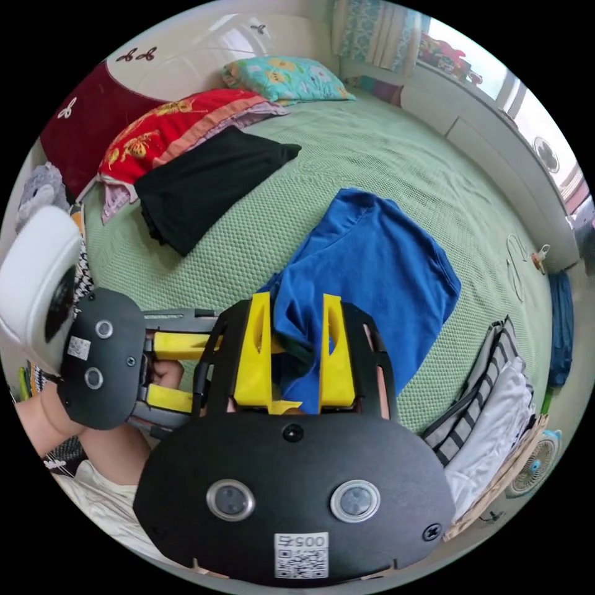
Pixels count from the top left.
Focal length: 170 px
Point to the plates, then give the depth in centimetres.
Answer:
I can't see the plates here.
What's the depth to the point at (170, 304)? Measure in centimetres. Reply in plain English.
Answer:
Around 20.0 cm.
In three-dimensional space, how far apart are the point at (443, 368) and the point at (415, 387)? Measure in centimetres. Reply in plain English.
Answer:
Best guess: 5.7 cm.
What's the range from the camera to the soft matt blue shirt near (378, 273)? Measure in centimetres. Reply in plain English.
Answer:
19.3 cm or so.
